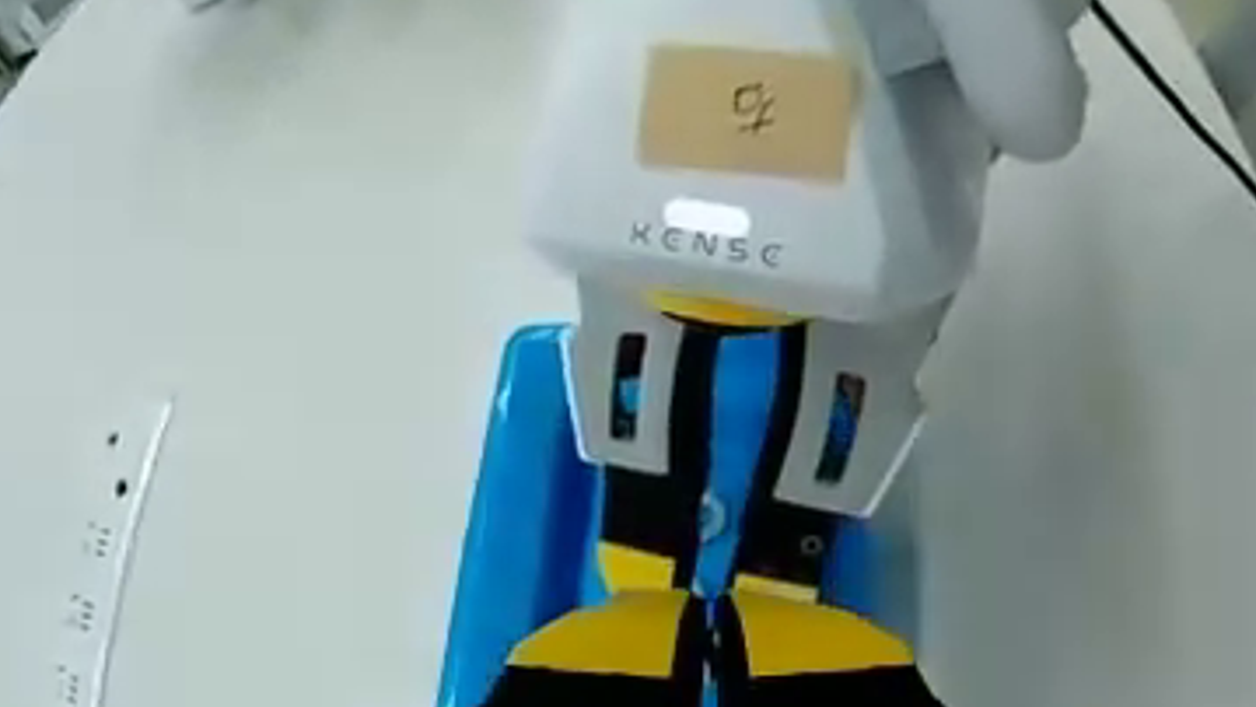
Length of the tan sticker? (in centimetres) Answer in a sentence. That's around 2.5 centimeters.
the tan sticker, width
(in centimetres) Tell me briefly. 1.5 centimeters, roughly.
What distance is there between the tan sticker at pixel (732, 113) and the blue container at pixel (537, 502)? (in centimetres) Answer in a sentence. I get 20.3 centimeters.
